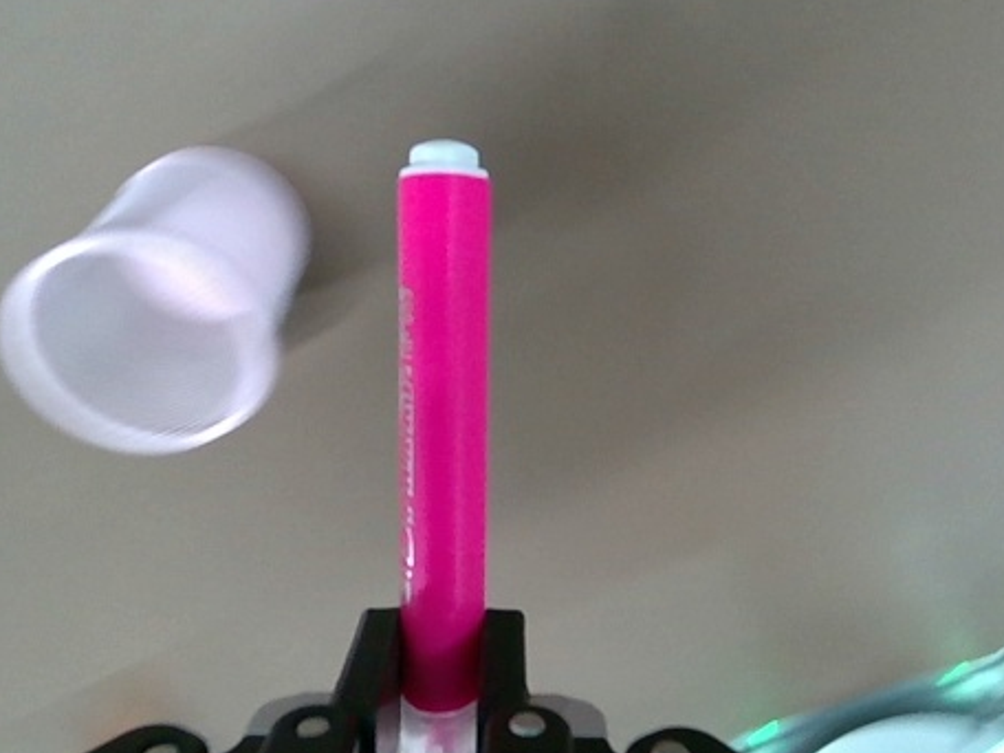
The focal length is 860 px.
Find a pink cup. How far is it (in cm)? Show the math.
Location: (144, 331)
Edges: (45, 419), (301, 204)
Span in pixels = sqrt((301 - 45)**2 + (419 - 204)**2) = 334 px
Real span ~ 13.6 cm
Distance from the camera = focal length * real span / span in pixels = 860 * 13.6 / 334 = 35.0 cm
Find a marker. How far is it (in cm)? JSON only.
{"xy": [441, 397], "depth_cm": 13.6}
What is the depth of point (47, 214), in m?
0.376
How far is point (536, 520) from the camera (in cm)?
48.1
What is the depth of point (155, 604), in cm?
51.3
